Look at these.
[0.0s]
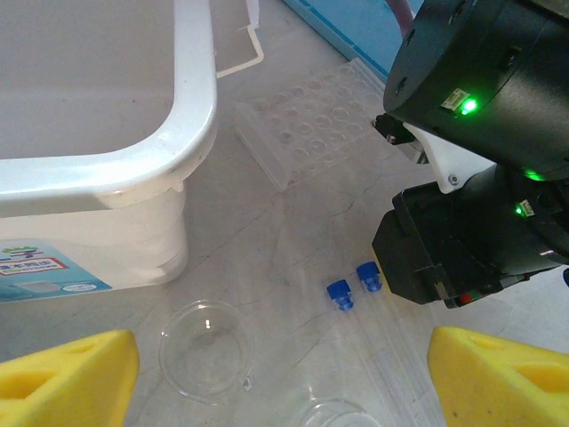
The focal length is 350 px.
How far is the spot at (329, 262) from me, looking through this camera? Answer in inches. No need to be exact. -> 11 inches.
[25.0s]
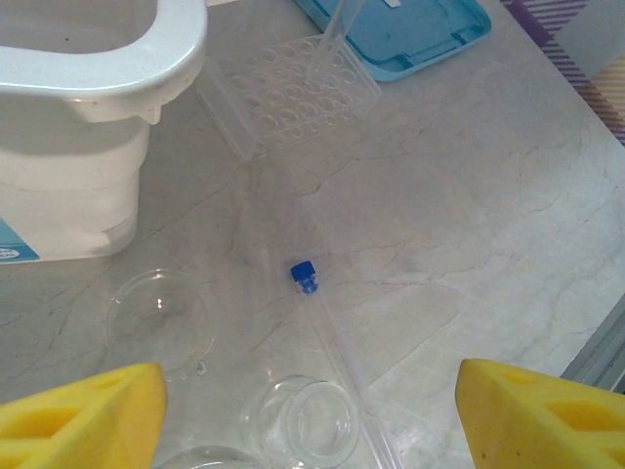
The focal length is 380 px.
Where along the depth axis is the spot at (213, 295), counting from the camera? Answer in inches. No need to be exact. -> 10 inches.
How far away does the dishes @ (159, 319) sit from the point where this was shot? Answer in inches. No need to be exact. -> 9 inches.
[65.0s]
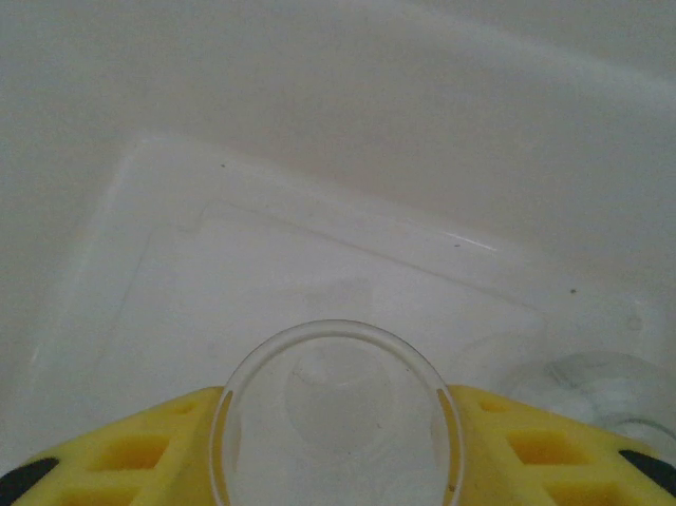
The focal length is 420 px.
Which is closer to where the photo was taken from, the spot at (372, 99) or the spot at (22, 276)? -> The spot at (372, 99).
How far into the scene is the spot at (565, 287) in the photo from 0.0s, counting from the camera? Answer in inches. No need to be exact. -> 11 inches.
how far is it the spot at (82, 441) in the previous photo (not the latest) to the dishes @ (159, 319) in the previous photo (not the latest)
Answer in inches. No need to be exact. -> 7 inches.
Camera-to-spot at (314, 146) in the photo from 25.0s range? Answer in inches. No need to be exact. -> 13 inches.
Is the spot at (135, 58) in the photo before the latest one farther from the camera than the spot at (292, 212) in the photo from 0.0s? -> No.
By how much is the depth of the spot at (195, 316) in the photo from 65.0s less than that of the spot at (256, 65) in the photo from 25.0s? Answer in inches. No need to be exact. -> 5 inches.
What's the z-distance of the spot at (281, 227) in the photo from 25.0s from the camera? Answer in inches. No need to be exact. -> 11 inches.
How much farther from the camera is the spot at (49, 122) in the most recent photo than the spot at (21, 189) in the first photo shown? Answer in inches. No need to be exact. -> 3 inches.
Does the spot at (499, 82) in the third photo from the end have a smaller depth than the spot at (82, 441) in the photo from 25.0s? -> No.
